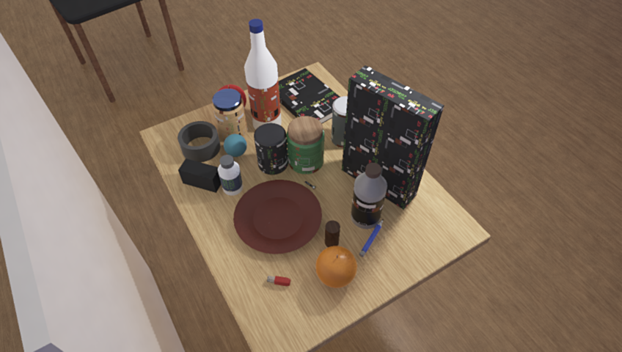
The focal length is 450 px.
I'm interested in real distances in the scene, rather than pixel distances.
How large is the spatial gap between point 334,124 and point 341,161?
0.095 m

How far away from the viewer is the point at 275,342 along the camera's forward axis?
0.838 m

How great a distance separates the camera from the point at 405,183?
3.134 feet

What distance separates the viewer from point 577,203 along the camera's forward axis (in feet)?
5.946

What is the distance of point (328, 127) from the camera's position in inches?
46.50

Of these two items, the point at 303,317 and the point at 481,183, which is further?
the point at 481,183

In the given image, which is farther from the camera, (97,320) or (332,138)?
(332,138)

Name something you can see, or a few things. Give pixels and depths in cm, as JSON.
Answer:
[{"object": "jar", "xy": [229, 113], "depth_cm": 107.5}, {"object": "cylinder", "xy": [331, 233], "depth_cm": 91.1}, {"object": "book", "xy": [306, 96], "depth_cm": 122.6}, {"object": "ball", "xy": [235, 145], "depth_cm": 107.8}]

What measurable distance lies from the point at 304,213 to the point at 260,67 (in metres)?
0.345

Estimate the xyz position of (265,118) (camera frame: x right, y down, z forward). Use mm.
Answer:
(-114, -145, 1128)

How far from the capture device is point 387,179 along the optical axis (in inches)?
38.89

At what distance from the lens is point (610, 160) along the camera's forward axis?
1952mm

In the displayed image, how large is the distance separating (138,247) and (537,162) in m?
1.686

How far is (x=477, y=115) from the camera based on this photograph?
2127 millimetres

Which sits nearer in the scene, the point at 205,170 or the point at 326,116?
the point at 205,170

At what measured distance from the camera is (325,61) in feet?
7.823

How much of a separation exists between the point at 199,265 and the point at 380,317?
0.675 metres

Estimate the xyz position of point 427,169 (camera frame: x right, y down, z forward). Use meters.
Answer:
(0.499, -0.027, 1.924)
